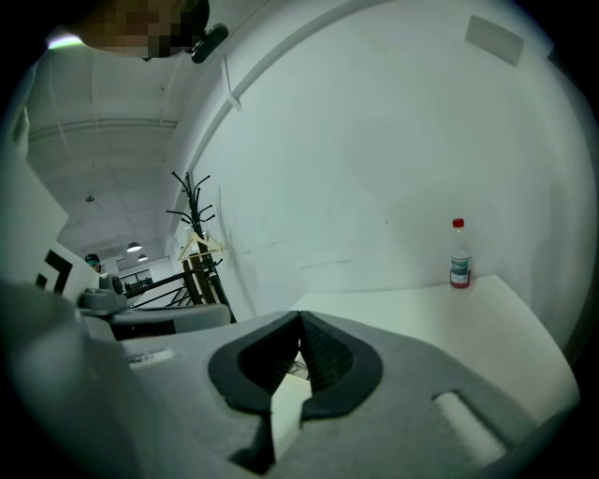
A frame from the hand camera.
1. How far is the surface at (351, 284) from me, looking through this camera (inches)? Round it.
Roughly 23 in from the viewpoint.
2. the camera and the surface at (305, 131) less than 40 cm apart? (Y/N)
N
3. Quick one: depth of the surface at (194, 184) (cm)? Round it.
148 cm or so.
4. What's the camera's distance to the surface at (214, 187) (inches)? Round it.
Roughly 45 in from the viewpoint.
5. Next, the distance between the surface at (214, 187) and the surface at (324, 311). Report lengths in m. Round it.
Close to 1.30 m.
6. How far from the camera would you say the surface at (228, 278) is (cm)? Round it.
I'd say 130 cm.
